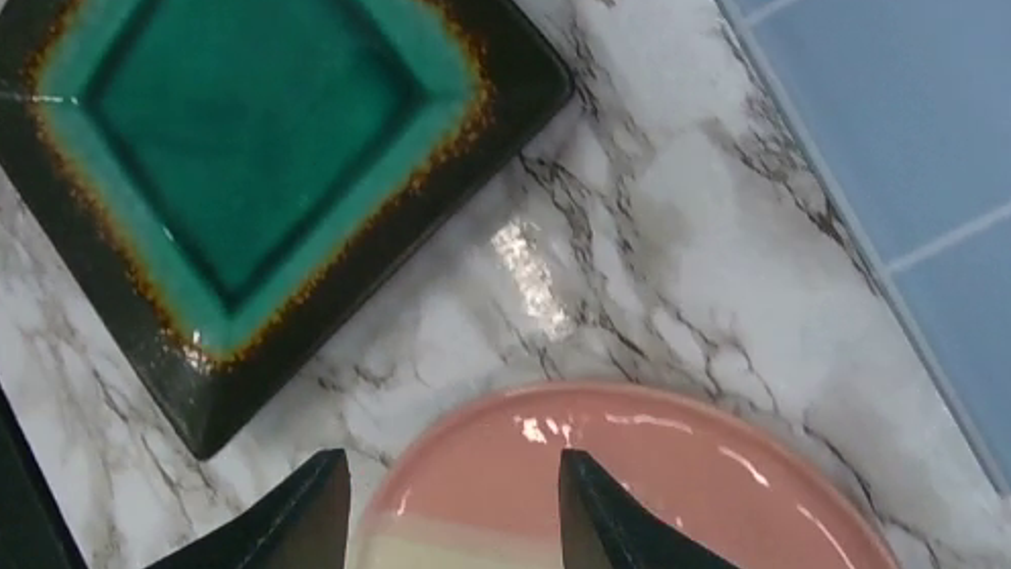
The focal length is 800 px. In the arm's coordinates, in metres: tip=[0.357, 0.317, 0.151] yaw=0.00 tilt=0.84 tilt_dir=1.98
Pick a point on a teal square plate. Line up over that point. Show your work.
Teal square plate: pixel (245, 80)
Going straight down, the gripper lands at: (621, 383)
Offset right in the image ~ -0.147 m
Offset up in the image ~ 0.110 m
Image right, in the arm's axes = (cos(yaw), sin(yaw)) = (cos(0.00), sin(0.00)) = (1.000, 0.000)
Image up, in the arm's axes = (-sin(yaw), cos(yaw)) = (0.000, 1.000)
Move = offset right * image right + offset up * image up = -0.147 * (1.000, 0.000) + 0.110 * (0.000, 1.000) = (-0.147, 0.110) m
Target = tip + move = (0.357, 0.317) + (-0.147, 0.110) = (0.210, 0.427) m
Distance to move = sqrt((-0.147)**2 + 0.110**2) = 0.184 m
Already lined up (within 0.02 m)? 0.184 >= 0.02, so no
